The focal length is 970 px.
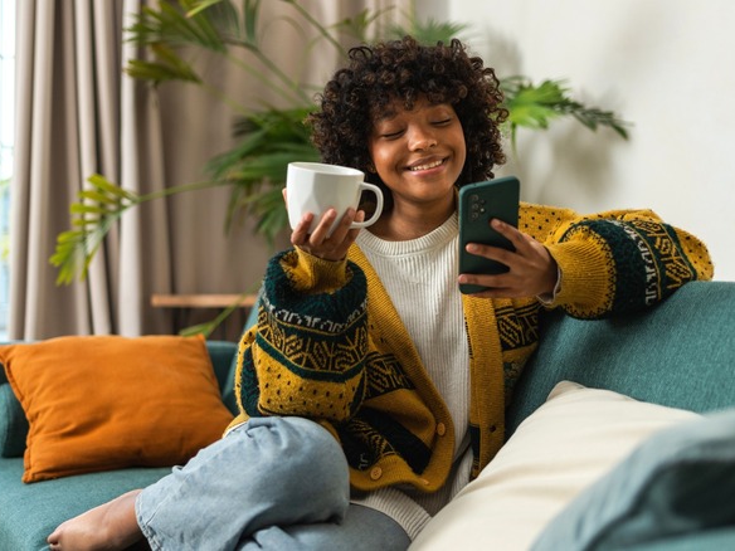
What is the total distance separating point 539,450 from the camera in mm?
1057

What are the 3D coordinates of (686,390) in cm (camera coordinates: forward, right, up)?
(116, 38, -14)

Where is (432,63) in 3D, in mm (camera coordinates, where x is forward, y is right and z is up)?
(1553, 103, 338)

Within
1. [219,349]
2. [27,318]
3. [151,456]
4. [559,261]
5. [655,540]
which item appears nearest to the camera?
[655,540]

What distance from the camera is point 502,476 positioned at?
106cm

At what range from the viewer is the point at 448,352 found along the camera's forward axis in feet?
4.83

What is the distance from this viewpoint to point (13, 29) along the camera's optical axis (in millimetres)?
3355

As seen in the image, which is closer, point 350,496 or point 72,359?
point 350,496

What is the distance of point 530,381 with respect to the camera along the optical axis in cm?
147

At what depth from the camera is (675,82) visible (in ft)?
7.74

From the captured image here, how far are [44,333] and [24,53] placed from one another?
2.80ft

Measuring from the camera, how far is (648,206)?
2.43 meters

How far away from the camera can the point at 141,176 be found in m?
3.10

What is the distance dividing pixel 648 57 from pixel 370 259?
4.07 feet

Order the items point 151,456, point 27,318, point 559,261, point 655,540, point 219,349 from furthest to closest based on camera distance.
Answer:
point 27,318 → point 219,349 → point 151,456 → point 559,261 → point 655,540

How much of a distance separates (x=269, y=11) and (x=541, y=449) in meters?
2.52

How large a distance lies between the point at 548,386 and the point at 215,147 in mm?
2044

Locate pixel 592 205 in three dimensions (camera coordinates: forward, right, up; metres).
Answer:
(2.66, 0.61, 0.19)

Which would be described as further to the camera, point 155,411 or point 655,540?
point 155,411

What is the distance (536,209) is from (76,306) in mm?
1917

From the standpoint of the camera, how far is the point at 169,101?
10.3ft

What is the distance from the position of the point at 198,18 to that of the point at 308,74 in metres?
0.48

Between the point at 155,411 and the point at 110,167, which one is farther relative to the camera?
the point at 110,167
